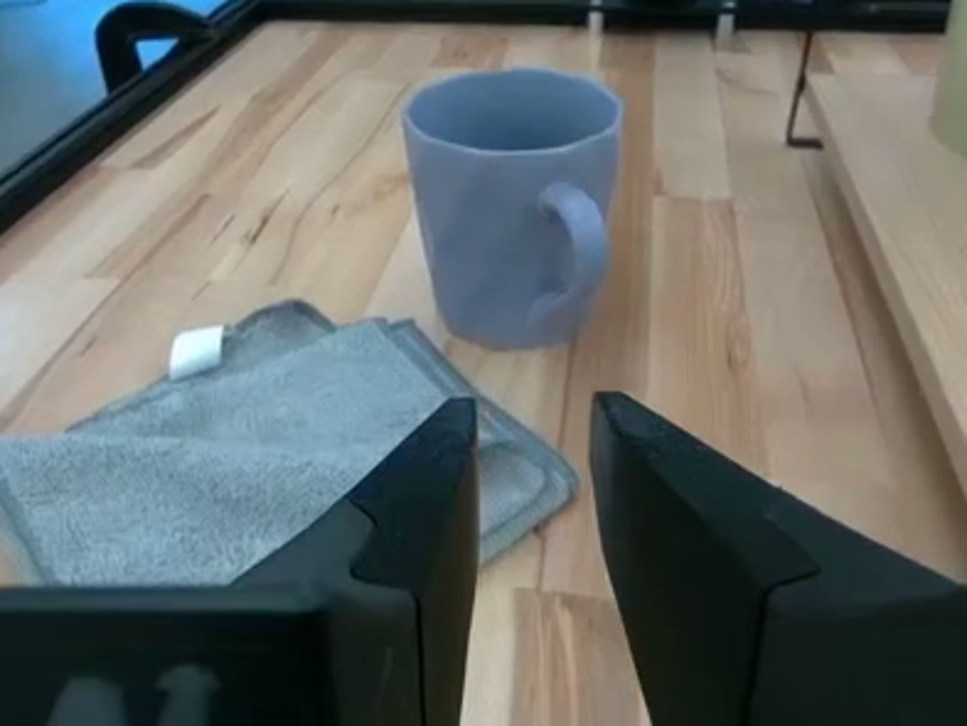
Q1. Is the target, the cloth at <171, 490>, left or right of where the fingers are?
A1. left

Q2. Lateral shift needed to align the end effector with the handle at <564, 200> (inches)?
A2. 1.1 in to the right

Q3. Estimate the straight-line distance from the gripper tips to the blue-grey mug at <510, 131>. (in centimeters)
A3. approximately 27.5 cm

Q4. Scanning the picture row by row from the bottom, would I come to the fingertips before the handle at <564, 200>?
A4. yes

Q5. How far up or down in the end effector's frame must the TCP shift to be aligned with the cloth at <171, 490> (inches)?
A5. 3.8 in down

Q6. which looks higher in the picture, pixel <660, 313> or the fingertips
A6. pixel <660, 313>

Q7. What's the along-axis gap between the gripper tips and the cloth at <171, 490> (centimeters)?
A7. approximately 13.0 cm

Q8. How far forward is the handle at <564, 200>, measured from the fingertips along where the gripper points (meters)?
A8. approximately 0.186 m

